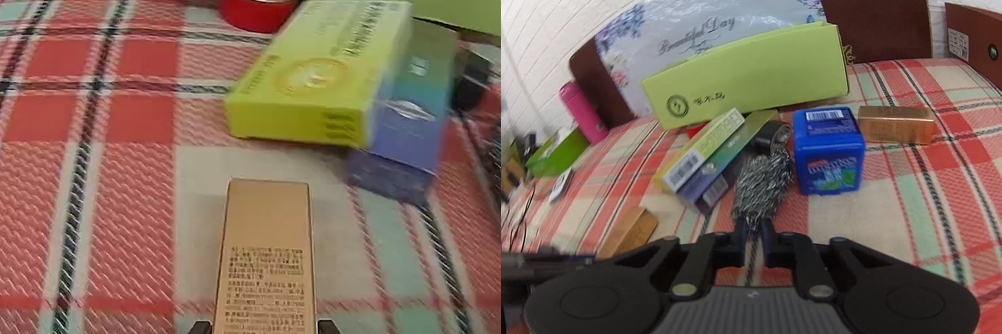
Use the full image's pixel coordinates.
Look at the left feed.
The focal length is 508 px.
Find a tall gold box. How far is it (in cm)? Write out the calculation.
Position in the image: (264, 285)
Edges: (217, 291), (314, 295)
Apparent span = sqrt((314 - 217)**2 + (295 - 291)**2) = 97 px
True span ~ 2.9 cm
Depth = focal length * true span / apparent span = 508 * 2.9 / 97 = 15.2 cm
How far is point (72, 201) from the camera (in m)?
0.20
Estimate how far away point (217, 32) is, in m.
0.29
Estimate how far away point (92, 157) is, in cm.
21.4
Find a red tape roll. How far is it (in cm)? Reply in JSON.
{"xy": [258, 11], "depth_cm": 28.8}
